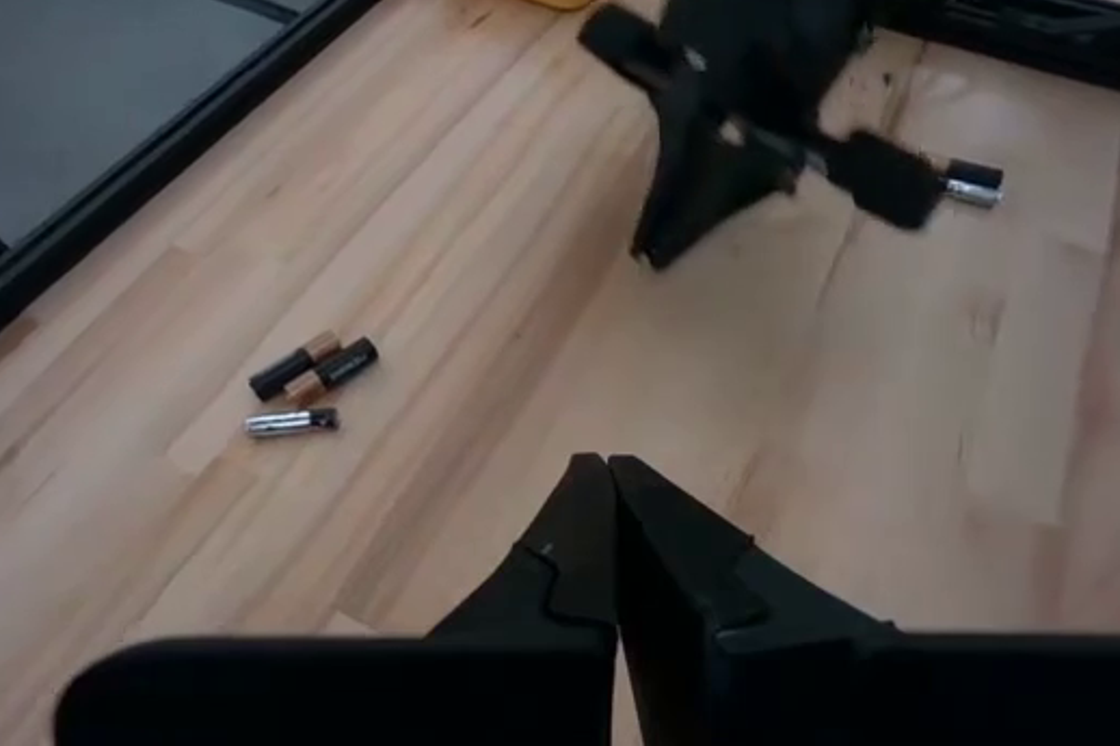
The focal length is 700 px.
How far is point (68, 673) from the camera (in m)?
0.285
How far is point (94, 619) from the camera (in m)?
0.297
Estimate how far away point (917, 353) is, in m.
0.365
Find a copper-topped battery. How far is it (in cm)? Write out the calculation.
Position in the image: (305, 357)
Endpoints: (254, 393), (337, 338)
Size in pixels = √((337 - 254)² + (393 - 338)²) = 100 px
True size ≈ 4.8 cm
Depth = focal length × true size / size in pixels = 700 × 4.8 / 100 = 33.6 cm
